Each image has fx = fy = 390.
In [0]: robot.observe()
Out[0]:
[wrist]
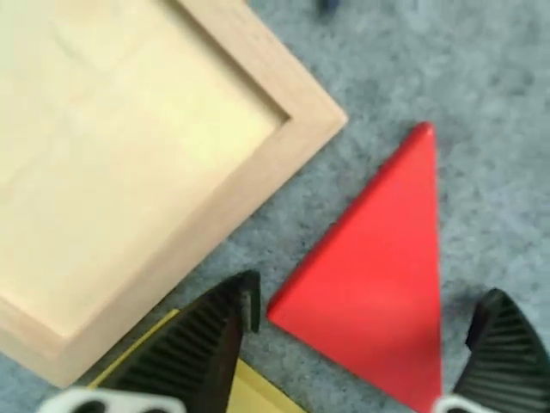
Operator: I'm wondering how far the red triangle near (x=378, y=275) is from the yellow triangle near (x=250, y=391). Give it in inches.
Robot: 2.2 in
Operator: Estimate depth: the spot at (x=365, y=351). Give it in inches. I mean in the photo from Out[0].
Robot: 4.4 in
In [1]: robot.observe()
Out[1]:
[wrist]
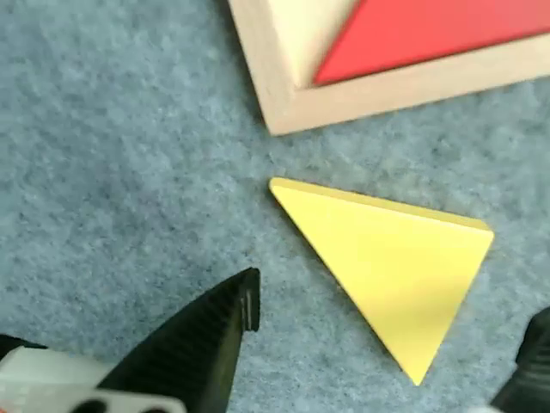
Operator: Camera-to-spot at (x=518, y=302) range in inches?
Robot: 5.2 in
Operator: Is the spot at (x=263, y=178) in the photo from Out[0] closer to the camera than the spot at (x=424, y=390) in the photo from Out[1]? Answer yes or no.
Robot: yes
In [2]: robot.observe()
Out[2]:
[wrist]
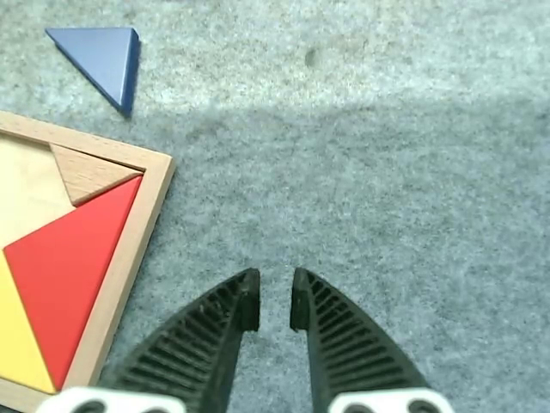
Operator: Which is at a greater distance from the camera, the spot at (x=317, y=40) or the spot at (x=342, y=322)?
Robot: the spot at (x=317, y=40)
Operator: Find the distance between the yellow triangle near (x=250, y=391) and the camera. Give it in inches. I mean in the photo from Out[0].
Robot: 4.8 in
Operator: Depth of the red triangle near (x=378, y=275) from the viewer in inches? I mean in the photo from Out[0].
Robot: 4.1 in
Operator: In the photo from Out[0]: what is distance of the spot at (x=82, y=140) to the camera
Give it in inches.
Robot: 3.9 in
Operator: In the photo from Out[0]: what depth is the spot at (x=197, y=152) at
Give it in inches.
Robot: 3.9 in
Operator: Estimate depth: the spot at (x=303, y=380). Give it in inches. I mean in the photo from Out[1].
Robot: 6.3 in
